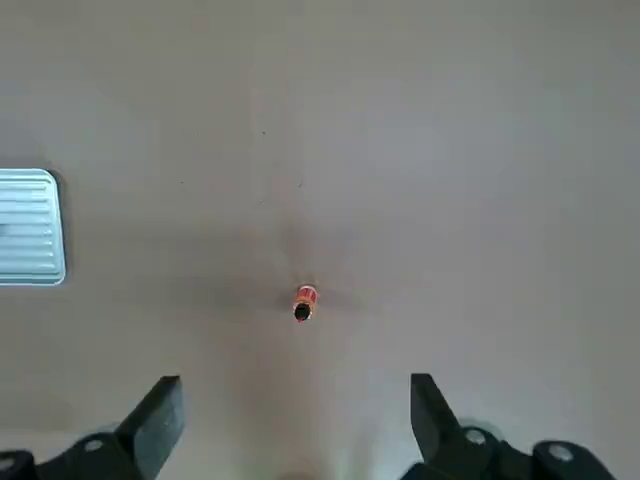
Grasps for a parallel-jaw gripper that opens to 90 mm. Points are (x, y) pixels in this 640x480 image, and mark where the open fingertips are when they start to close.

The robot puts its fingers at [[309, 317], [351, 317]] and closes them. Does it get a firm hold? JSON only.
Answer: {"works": false, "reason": "finger_hits_object"}

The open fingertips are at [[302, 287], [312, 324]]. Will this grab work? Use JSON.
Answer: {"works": true}

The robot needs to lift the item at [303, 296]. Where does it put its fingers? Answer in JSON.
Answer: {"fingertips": [[289, 300], [320, 310]]}

